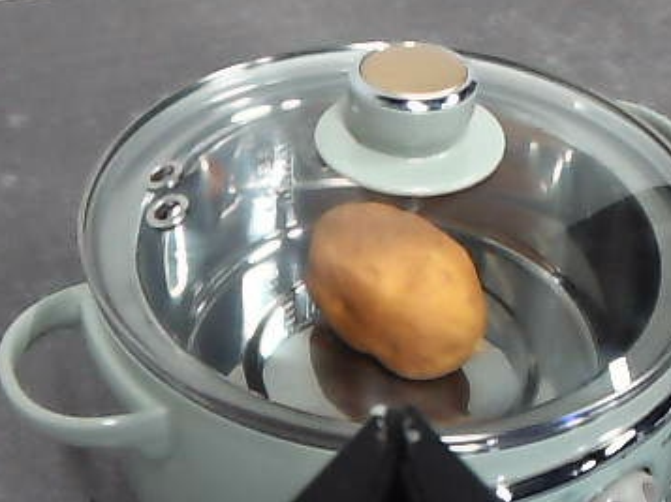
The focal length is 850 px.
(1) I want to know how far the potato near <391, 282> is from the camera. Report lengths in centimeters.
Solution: ~34.9 cm
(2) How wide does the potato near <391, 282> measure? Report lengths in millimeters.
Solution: ~84 mm
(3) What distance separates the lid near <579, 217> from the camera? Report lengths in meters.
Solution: ~0.394 m
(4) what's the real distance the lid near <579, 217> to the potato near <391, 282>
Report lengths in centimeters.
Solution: ~10.2 cm
